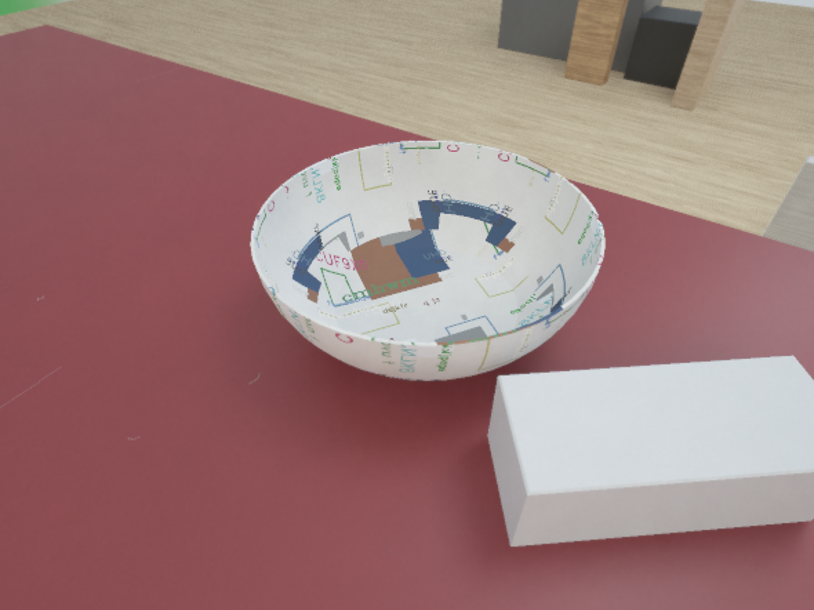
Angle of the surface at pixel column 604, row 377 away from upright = 90°
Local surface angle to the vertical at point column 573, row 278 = 27°
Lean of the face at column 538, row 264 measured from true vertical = 40°
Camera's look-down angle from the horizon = 43°
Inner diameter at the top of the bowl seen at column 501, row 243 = 16.8 cm
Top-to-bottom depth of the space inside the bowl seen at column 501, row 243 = 5.7 cm
